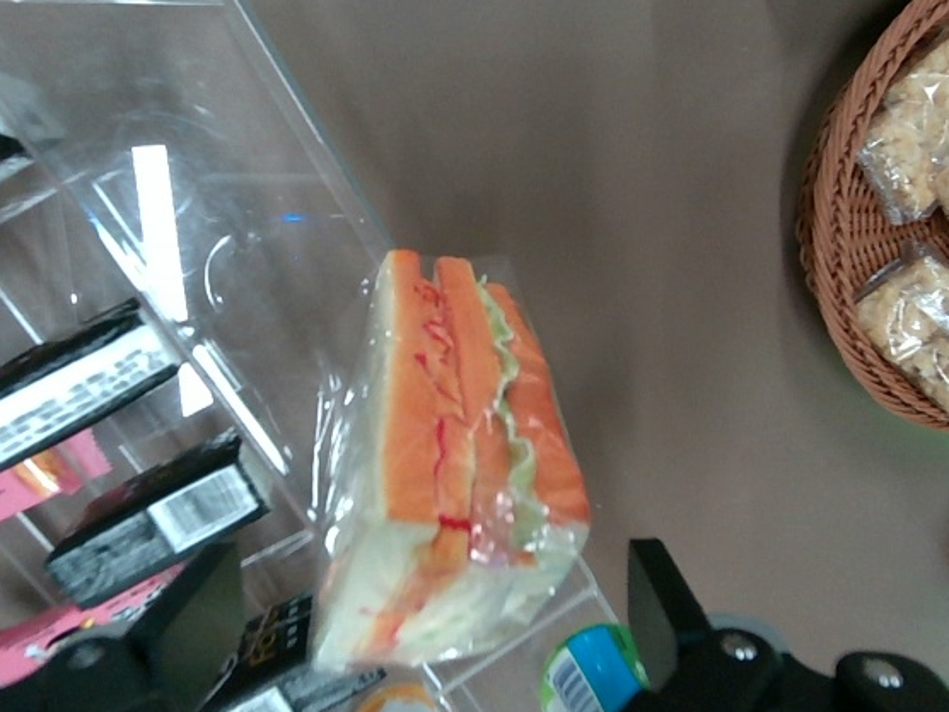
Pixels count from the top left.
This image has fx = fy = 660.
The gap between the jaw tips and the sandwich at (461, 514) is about 2.5 cm.
